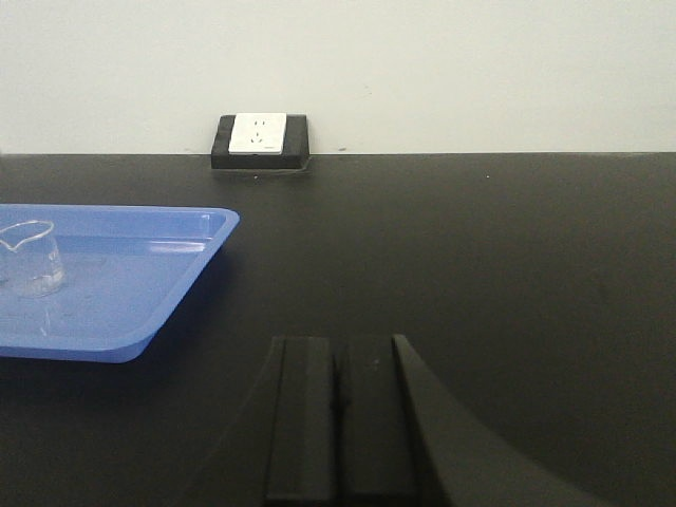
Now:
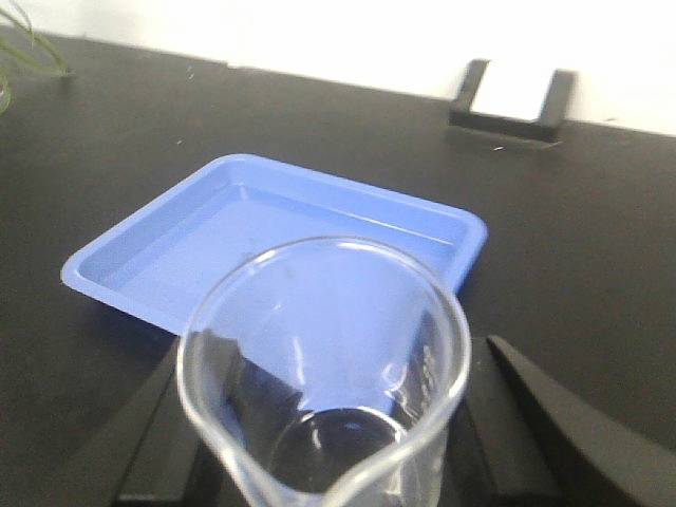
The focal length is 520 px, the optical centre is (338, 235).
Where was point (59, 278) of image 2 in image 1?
out of view
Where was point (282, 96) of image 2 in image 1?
[43, 169]
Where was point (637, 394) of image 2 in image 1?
[365, 298]
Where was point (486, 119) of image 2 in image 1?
[243, 158]
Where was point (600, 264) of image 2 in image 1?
[337, 231]
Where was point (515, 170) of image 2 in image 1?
[269, 188]
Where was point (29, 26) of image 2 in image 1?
out of view
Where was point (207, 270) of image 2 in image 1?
out of view
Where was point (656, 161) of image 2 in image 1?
[377, 169]
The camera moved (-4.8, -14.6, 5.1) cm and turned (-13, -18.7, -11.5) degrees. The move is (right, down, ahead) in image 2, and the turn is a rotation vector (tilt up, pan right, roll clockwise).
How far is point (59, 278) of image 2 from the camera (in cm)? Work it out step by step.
Match in image 1: out of view, so can't triangulate
Depth ≈ 50.3 cm
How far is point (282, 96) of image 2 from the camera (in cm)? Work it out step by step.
Match in image 1: (43, 169)
Lens distortion: small
Without the rotation = (43, 169) rotated by (13, 18.7, 11.5) degrees = (255, 19)
Disparity in y = 19 - 96 = -77 px
Pixels from centre = 19 - 235 = -216 px
Depth = (focal length * move down - pixels from centre * move ahead) / disparity = (520 * (-14.6) - (-216) * 5.1) / (-77) = (-7592 - (-1101.6)) / (-77) = -6490.4 / (-77) = 84.3 cm
